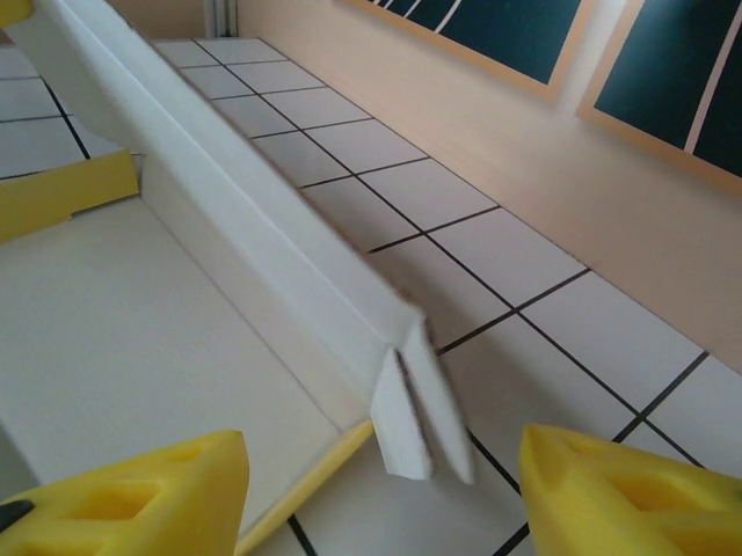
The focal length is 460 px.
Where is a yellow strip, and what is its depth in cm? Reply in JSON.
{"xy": [37, 202], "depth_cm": 30.5}
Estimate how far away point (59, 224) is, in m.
0.320
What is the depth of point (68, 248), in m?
0.303
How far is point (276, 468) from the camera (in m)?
0.216
